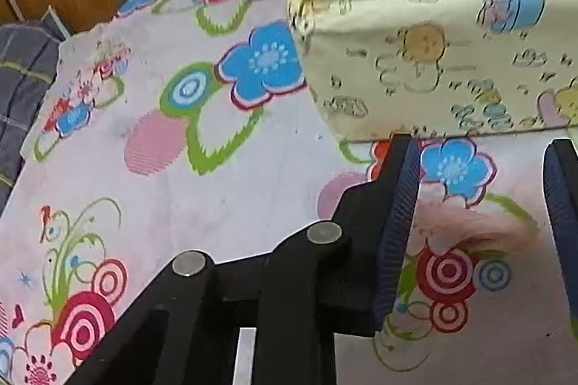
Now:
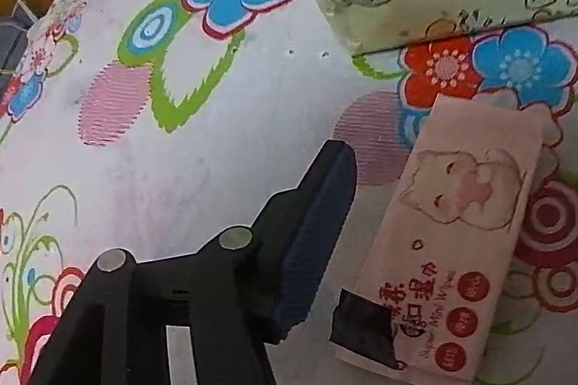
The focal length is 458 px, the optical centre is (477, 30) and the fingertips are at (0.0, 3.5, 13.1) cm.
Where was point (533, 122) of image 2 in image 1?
[452, 207]
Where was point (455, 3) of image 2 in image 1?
[410, 121]
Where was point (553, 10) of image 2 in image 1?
[481, 130]
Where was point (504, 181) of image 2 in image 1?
[425, 242]
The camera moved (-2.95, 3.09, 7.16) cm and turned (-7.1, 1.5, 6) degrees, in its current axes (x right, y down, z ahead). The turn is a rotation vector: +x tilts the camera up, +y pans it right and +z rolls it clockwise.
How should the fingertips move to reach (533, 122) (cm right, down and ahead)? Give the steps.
In image 1: (452, 207)
Lens distortion: small
Corrected for the turn = (452, 207) rotated by (7.1, -1.5, -6) degrees = (456, 147)
Shift in x = 456 - 533 = -77 px
Pixels from centre = 456 - 477 = -21 px
Depth = (focal length * move right - pixels from centre * move ahead) / shift = (458 * (-2.95) - (-21) * 7.16) / (-77) = (-1351.1 - (-150.36)) / (-77) = -1200.74 / (-77) = 15.6 cm
Right of the camera = (x - centre x) * depth / focal length = (533 - 477) * 15.6 / 458 = 1.9 cm
Down from the camera = (y - centre y) * depth / focal length = (122 - 30) * 15.6 / 458 = 3.1 cm
Offset = (right, down, depth) - fingertips = (1.9, 3.1, 15.6) - (0.0, 3.5, 13.1) = (1.9, -0.4, 2.5) cm
Would closing now pinch that exact spot? no
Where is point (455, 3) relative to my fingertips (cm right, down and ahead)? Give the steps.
In image 1: (410, 121)
Lens distortion: small
Corrected for the turn = (410, 121) rotated by (7.1, -1.5, -6) degrees = (406, 70)
Shift in y = 70 - 3 = 67 px
Pixels from centre = 70 - 30 = 40 px
Depth = (focal length * move down - pixels from centre * move ahead) / shift = (458 * 3.09 - 40 * 7.16) / 67 = (1415.22 - 286.4) / 67 = 1128.82 / 67 = 16.8 cm
Right of the camera = (x - centre x) * depth / focal length = (455 - 477) * 16.8 / 458 = -0.8 cm
Down from the camera = (y - centre y) * depth / focal length = (3 - 30) * 16.8 / 458 = -1.0 cm
Offset = (right, down, depth) - fingertips = (-0.8, -1.0, 16.8) - (0.0, 3.5, 13.1) = (-0.8, -4.5, 3.7) cm
Would closing now pinch that exact spot? no
